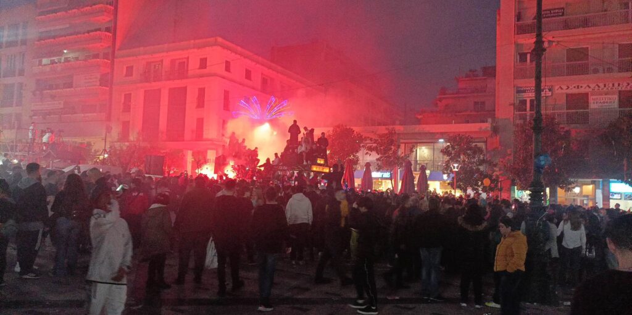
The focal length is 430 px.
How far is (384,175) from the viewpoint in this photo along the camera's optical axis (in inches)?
1350

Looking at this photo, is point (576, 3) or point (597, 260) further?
point (576, 3)

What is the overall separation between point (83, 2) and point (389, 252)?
172 ft

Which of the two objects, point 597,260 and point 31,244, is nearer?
point 31,244

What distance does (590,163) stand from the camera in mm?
25328

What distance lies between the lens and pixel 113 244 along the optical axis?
14.2ft

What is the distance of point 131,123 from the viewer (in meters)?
46.7

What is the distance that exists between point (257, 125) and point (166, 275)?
38.6 metres

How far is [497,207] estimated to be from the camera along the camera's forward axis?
34.4 ft

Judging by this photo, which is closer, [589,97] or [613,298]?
[613,298]

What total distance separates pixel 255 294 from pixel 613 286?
20.1 feet

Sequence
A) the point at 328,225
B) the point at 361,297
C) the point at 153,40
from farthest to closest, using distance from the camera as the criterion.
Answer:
the point at 153,40
the point at 328,225
the point at 361,297

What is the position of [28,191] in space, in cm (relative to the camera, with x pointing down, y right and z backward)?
(58, -494, -738)

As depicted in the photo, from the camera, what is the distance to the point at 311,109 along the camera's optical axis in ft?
178

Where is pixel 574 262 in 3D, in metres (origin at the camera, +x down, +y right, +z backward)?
(2.32, 5.75, -9.55)

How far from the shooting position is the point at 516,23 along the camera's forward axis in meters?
28.6

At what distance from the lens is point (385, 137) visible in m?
32.3

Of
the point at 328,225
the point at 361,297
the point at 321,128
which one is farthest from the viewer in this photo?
the point at 321,128

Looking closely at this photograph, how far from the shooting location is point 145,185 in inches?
398

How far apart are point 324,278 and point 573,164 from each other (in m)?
21.4

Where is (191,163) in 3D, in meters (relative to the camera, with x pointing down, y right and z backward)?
(0.65, -12.55, -43.19)

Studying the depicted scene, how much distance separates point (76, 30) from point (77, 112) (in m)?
9.65

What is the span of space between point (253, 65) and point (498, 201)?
38.4m
